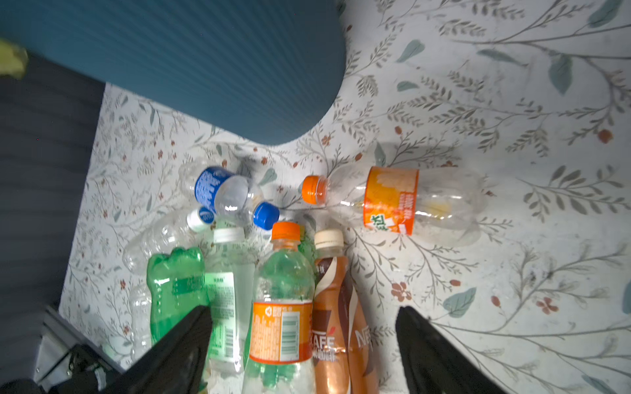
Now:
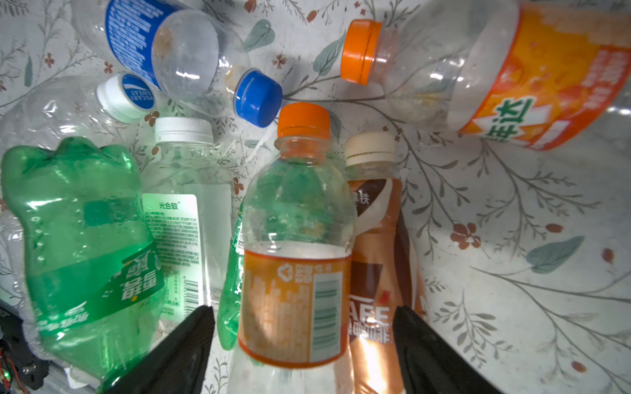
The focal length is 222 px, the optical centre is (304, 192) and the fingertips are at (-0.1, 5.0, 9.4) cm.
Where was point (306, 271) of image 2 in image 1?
[278, 310]
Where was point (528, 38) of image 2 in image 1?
[371, 189]
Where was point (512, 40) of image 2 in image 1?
[365, 190]
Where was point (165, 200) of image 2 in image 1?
[217, 276]
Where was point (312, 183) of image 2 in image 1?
[289, 264]
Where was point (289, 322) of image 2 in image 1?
[269, 338]
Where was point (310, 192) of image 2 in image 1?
[288, 269]
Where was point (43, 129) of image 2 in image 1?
[160, 240]
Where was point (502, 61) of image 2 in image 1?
[363, 199]
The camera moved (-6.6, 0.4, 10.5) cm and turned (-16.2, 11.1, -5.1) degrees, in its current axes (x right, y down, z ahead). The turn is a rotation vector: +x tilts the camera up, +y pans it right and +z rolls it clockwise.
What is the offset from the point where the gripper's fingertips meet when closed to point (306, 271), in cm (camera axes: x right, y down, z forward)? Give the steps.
Same point in image 1: (278, 310)
Lens distortion: small
With the camera's turn undone = (278, 310) rotated by (16.2, -11.1, 5.1) degrees = (230, 237)
Disparity in x = 230 - 306 = -76 px
Pixels from centre = 230 - 304 = -74 px
Depth = (focal length * move right - pixels from centre * move ahead) / disparity = (222 * (-6.6) - (-74) * 10.5) / (-76) = (-1465.2 - (-777)) / (-76) = -688.2 / (-76) = 9.1 cm
Right of the camera = (x - centre x) * depth / focal length = (306 - 304) * 9.1 / 222 = 0.1 cm
Down from the camera = (y - centre y) * depth / focal length = (271 - 192) * 9.1 / 222 = 3.2 cm
From the fingertips = (right, down, depth) - fingertips = (0.1, 3.2, 9.1) - (-0.1, 5.0, 9.4) = (0.2, -1.8, -0.3) cm
If I closed now, would that point be between the fingertips? no
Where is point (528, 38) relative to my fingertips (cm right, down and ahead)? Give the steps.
Same point in image 1: (371, 189)
Lens distortion: small
With the camera's turn undone = (371, 189) rotated by (16.2, -11.1, 5.1) degrees = (331, 130)
Disparity in x = 331 - 528 = -197 px
Pixels from centre = 331 - 304 = 27 px
Depth = (focal length * move right - pixels from centre * move ahead) / disparity = (222 * (-6.6) - 27 * 10.5) / (-197) = (-1465.2 - 283.5) / (-197) = -1748.7 / (-197) = 8.9 cm
Right of the camera: about 9.0 cm
Down from the camera: about -5.8 cm
From the fingertips = (right, down, depth) - fingertips = (9.0, -5.8, 8.9) - (-0.1, 5.0, 9.4) = (9.1, -10.8, -0.5) cm
If I closed now, would that point be between the fingertips? no
